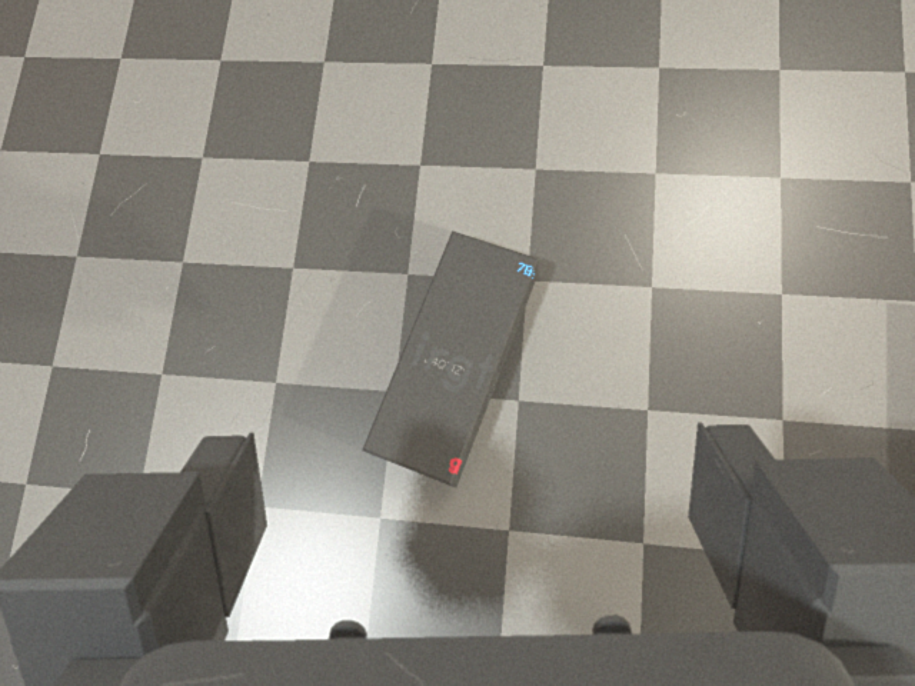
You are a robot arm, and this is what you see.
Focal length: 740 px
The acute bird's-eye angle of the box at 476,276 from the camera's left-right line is 69°.
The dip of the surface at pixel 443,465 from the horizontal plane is 0°.
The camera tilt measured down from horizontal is 75°.
